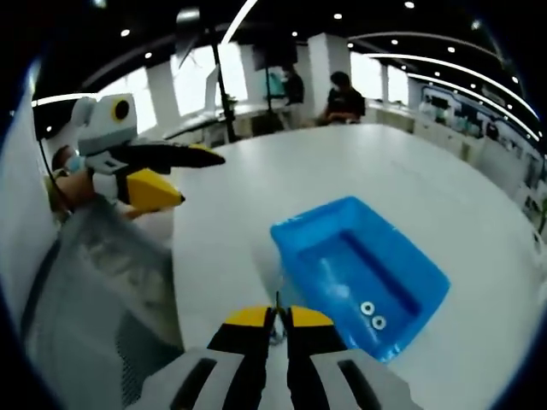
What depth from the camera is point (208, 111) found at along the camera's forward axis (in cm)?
74.8

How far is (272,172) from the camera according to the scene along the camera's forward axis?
0.41 m

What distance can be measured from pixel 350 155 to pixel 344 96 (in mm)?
1680

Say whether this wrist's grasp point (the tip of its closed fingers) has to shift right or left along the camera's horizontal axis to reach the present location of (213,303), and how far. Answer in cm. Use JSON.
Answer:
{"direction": "left", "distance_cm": 7.6}

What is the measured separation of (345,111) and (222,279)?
2.10 m

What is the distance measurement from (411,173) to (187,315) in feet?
1.83

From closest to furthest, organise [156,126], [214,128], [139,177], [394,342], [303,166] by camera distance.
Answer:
[139,177] → [394,342] → [303,166] → [214,128] → [156,126]

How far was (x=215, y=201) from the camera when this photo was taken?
0.34 metres

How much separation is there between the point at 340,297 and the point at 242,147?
58.6 centimetres

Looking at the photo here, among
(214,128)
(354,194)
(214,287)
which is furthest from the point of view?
(214,128)

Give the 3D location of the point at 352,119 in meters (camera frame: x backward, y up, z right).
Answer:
(-1.682, 1.110, 0.852)

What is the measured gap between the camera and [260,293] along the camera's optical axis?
188 mm

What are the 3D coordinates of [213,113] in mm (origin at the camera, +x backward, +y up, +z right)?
(-682, 473, -285)

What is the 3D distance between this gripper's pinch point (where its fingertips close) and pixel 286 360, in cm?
7.0

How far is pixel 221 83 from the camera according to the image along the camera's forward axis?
0.67 metres

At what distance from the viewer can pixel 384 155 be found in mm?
475

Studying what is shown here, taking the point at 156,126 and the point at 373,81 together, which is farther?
the point at 373,81

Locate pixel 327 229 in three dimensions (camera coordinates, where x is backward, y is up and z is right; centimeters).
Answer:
(-22.7, -1.5, 6.6)

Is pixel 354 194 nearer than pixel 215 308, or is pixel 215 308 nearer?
pixel 215 308

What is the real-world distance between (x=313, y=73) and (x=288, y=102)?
2031 mm

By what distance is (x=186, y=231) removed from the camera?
0.919ft

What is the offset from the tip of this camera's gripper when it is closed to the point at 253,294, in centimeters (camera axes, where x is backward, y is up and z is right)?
(-6.2, -2.3, -3.0)

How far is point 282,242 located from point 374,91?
18.828ft

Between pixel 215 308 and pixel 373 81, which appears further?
pixel 373 81

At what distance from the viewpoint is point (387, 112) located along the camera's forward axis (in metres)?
2.17

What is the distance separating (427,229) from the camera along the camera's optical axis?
0.23 metres

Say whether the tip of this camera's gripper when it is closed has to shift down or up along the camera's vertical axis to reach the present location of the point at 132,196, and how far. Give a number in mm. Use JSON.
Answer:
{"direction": "up", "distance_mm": 78}
